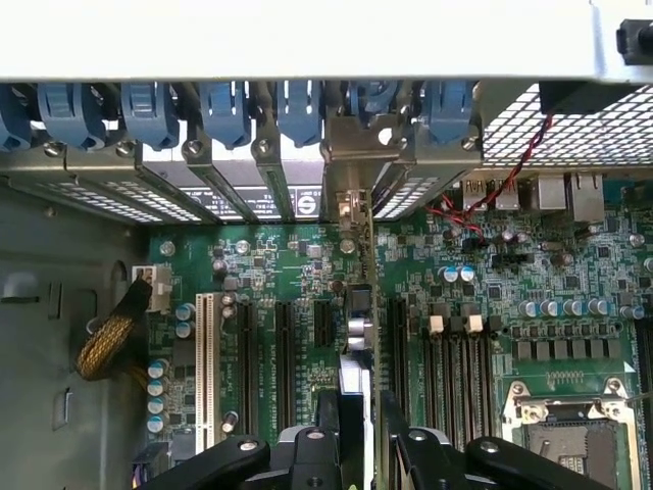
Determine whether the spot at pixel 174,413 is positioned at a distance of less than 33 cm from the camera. yes
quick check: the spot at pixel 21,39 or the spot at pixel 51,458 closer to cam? the spot at pixel 21,39
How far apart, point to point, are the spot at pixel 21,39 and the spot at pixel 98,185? 6.2 cm
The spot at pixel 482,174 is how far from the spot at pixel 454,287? 6.5 cm
